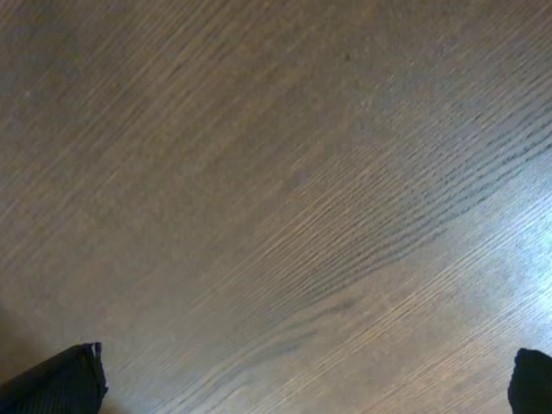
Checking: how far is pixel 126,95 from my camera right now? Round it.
10 inches
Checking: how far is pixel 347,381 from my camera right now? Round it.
12 inches
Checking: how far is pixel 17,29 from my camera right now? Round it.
10 inches
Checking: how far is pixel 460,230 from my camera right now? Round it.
10 inches
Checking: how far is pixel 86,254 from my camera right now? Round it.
12 inches
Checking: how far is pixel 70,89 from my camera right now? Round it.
11 inches
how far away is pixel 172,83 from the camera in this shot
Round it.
10 inches
